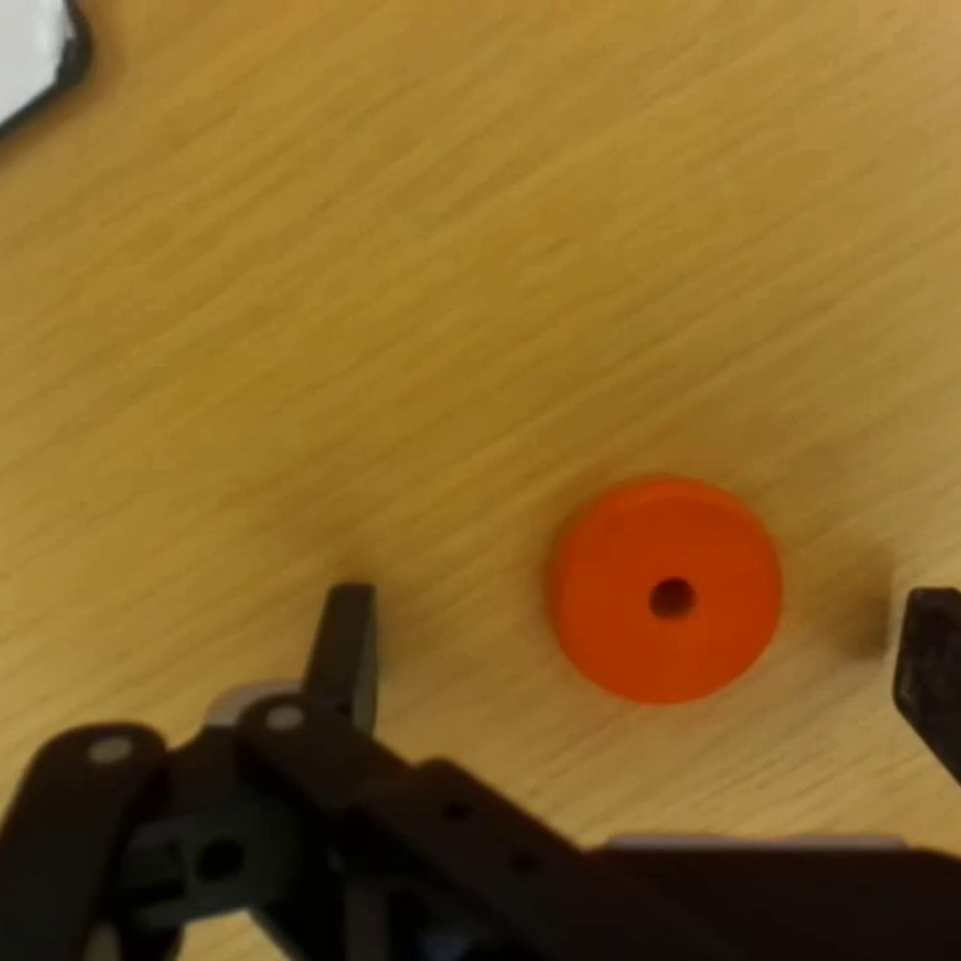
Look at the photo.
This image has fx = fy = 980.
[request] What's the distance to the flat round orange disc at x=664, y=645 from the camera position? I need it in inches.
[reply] about 5.7 in
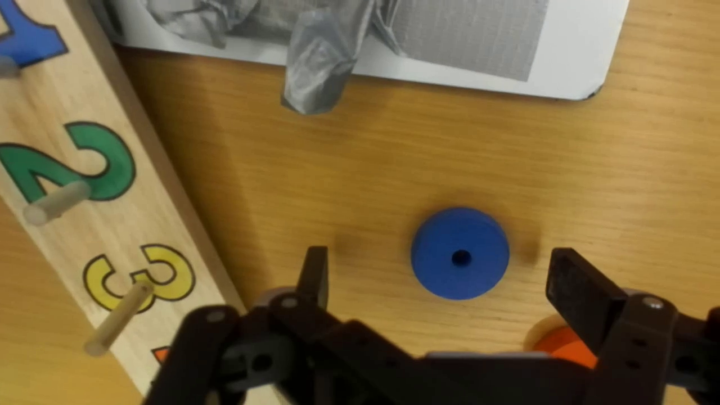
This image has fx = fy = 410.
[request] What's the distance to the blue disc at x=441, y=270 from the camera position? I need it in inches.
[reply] about 6.2 in
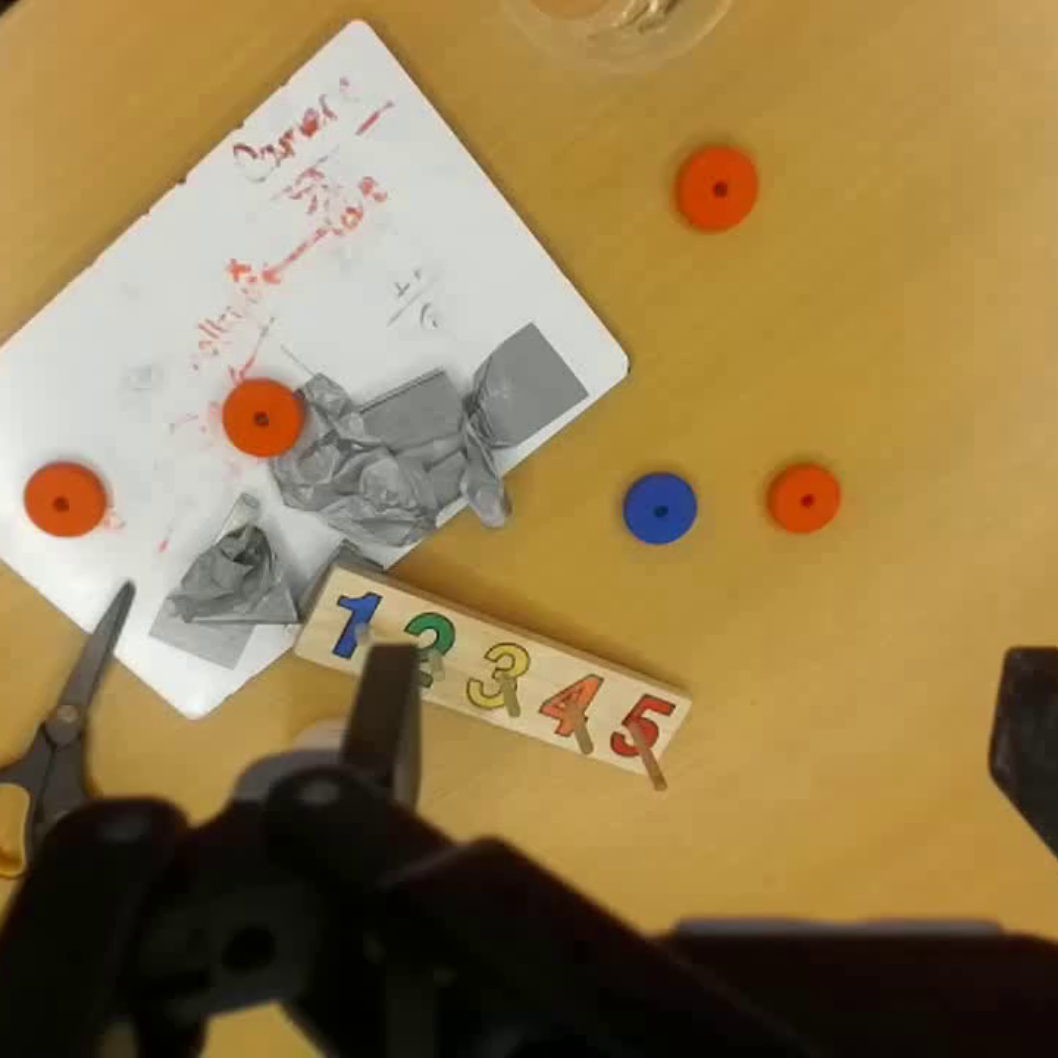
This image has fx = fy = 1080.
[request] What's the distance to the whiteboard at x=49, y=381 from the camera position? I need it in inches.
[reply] about 20.0 in
